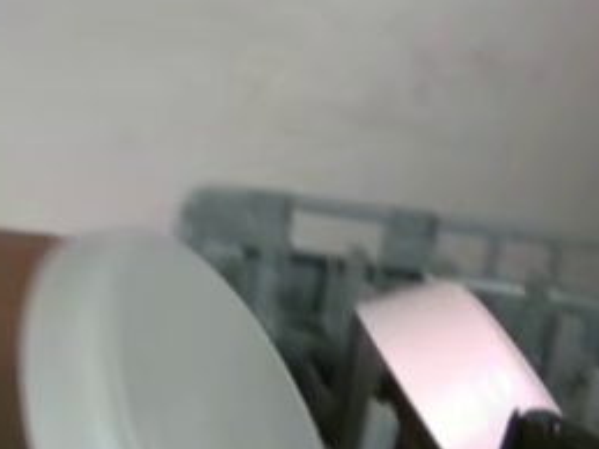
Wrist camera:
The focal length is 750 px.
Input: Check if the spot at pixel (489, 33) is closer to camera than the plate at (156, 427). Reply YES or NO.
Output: NO
